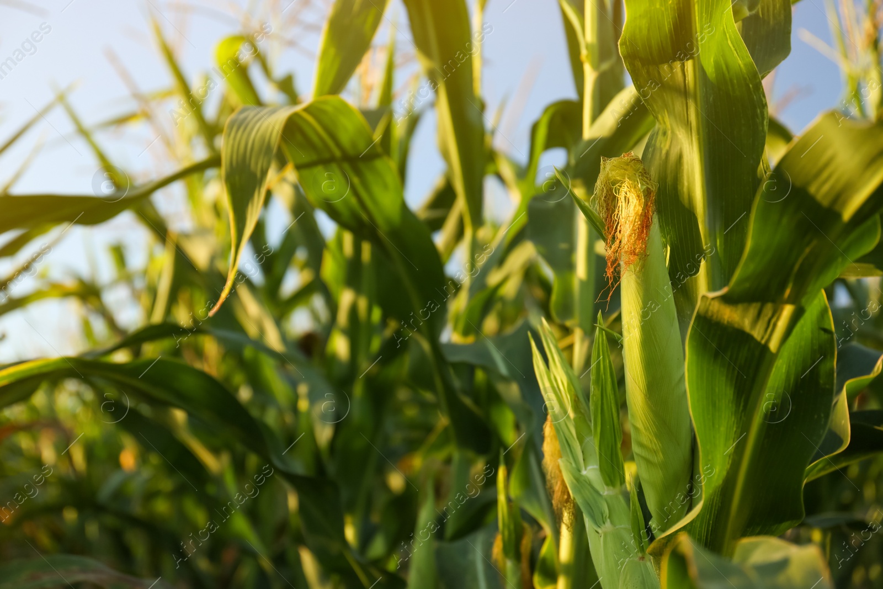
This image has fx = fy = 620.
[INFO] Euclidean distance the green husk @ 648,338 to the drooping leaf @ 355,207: 0.36 metres.
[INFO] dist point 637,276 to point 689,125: 0.11 metres.
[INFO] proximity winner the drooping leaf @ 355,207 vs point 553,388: Point 553,388.
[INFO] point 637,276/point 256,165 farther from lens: Point 256,165.
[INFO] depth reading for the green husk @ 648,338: 0.38 metres.
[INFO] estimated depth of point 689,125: 0.41 metres.
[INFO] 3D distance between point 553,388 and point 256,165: 0.27 metres.
